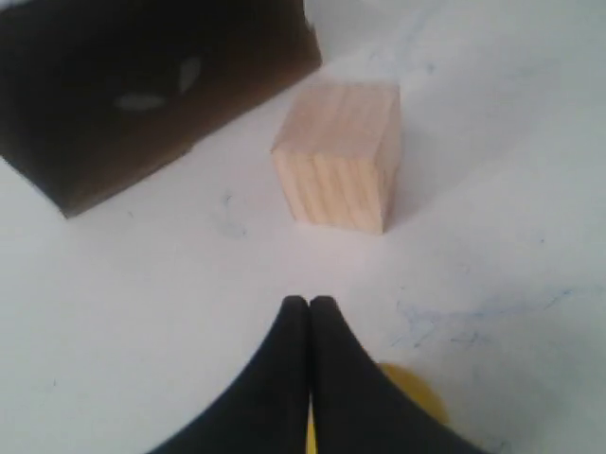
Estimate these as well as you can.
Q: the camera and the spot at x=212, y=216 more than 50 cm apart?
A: no
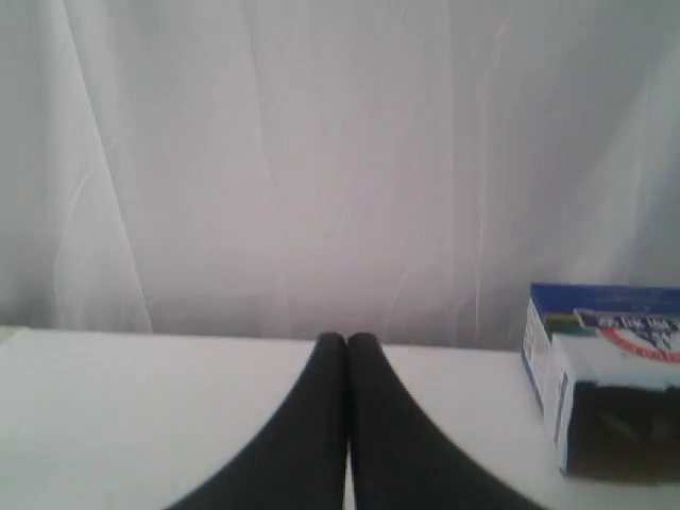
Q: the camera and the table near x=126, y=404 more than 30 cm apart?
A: yes
